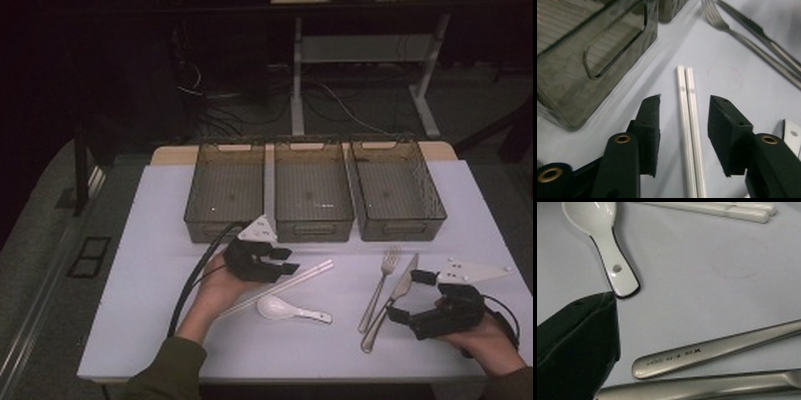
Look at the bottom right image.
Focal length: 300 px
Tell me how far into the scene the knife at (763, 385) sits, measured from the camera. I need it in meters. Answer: 0.140 meters
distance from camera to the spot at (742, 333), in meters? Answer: 0.163 meters
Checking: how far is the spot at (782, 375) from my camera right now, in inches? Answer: 5.5 inches
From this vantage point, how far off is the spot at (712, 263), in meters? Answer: 0.203 meters
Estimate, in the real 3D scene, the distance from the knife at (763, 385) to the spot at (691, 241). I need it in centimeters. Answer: 12.3 centimeters
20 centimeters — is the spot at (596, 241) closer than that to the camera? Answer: no
